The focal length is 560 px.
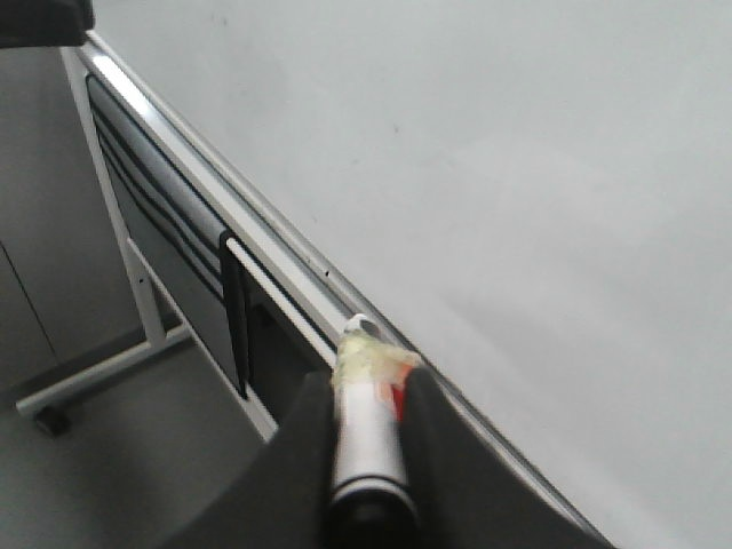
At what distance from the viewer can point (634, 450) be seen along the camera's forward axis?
234 millimetres

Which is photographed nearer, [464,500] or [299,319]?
[464,500]

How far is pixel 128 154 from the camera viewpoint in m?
0.738

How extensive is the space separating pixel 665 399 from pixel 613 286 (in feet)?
0.154

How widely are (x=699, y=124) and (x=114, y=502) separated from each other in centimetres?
126.4

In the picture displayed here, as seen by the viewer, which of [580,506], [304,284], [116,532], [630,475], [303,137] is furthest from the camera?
[116,532]

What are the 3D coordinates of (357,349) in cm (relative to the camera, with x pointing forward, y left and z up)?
(12.6, 0.3, -2.0)

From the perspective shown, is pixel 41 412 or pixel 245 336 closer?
pixel 245 336

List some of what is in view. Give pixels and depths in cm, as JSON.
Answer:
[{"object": "marker pen", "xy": [367, 429], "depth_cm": 9.2}]

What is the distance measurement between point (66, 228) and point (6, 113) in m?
0.245

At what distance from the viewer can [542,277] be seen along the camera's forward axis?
0.775 feet

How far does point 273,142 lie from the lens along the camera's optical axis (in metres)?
0.393

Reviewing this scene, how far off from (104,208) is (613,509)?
1011mm

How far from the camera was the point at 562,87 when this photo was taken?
0.646ft

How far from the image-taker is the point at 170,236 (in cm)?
72.7

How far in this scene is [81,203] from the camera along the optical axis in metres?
1.005

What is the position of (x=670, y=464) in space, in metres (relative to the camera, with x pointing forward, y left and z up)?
(0.223, -0.118, -0.080)

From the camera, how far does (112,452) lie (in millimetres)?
1220
